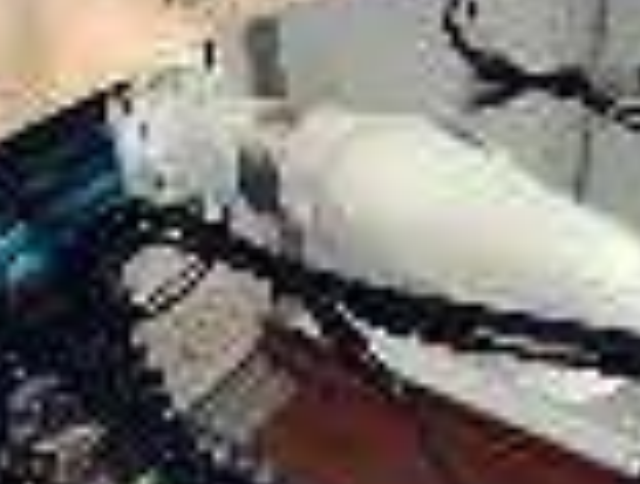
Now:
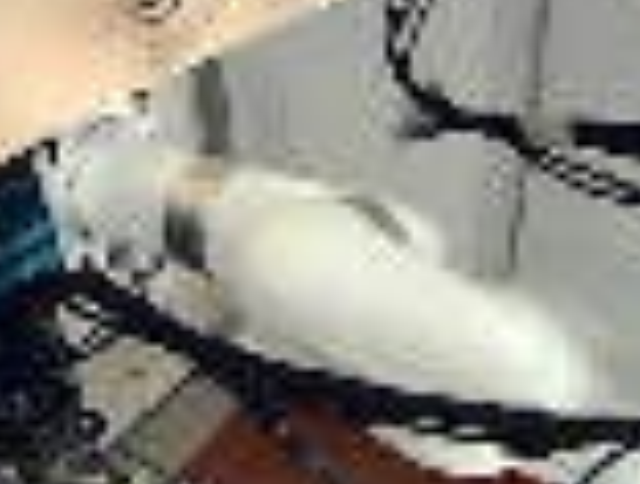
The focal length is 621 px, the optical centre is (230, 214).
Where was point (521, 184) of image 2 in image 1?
[585, 146]
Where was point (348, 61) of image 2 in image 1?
[405, 35]
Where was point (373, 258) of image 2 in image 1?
[451, 179]
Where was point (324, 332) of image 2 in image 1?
[401, 257]
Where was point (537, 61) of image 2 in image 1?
[598, 21]
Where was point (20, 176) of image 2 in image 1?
[91, 120]
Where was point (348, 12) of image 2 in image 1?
out of view
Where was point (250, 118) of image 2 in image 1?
[307, 92]
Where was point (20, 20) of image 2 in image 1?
out of view
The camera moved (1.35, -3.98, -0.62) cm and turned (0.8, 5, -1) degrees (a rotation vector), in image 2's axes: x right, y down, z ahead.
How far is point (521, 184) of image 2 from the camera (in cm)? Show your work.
In image 1: (585, 146)
Lens distortion: too large to triangulate
Depth by eye ≈ 118.4 cm
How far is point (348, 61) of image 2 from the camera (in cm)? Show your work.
In image 1: (405, 35)
Lens distortion: too large to triangulate
Depth by eye ≈ 130.5 cm
